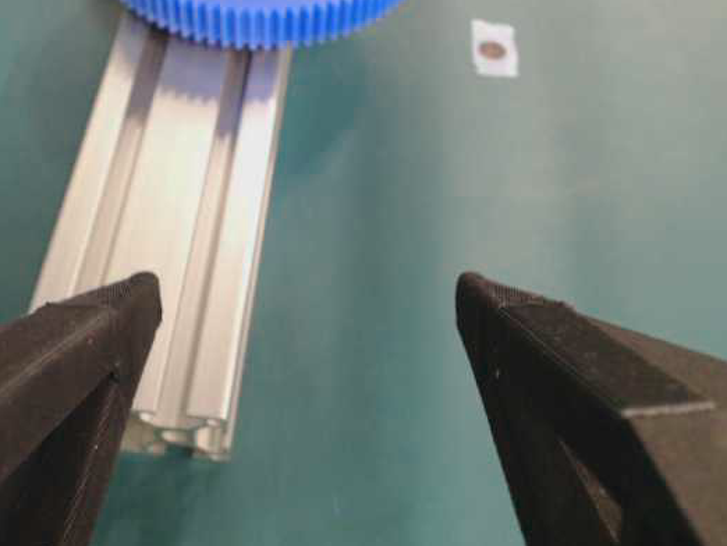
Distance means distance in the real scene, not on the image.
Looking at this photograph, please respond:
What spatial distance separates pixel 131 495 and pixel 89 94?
0.547 feet

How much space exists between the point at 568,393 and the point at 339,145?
24.4cm

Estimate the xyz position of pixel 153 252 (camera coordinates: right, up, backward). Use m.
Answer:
(-0.066, 0.006, -0.277)

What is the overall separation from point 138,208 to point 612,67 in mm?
217

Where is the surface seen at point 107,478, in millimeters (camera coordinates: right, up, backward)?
(-41, -33, -140)

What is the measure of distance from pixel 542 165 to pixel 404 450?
0.13m

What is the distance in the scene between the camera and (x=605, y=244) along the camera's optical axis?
0.33 metres

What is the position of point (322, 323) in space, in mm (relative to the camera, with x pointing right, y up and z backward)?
(-14, -17, -294)

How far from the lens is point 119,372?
0.472 ft

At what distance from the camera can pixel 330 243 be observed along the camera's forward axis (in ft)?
1.03

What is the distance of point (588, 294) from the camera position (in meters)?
0.31

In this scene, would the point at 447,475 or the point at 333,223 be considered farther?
the point at 333,223

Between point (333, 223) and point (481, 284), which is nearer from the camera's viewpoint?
point (481, 284)

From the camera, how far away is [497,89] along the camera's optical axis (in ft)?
1.21

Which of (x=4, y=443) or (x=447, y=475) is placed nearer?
(x=4, y=443)

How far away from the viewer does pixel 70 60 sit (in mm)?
355

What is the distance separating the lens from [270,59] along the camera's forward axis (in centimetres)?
33.0

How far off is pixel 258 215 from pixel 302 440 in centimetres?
7.6

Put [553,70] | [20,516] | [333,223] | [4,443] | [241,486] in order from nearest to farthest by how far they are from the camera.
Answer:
[4,443] → [20,516] → [241,486] → [333,223] → [553,70]

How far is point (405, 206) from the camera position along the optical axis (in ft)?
1.07

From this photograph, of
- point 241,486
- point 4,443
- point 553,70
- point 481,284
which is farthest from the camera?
point 553,70

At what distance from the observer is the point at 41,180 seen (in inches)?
12.45

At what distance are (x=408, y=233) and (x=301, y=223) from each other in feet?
0.13
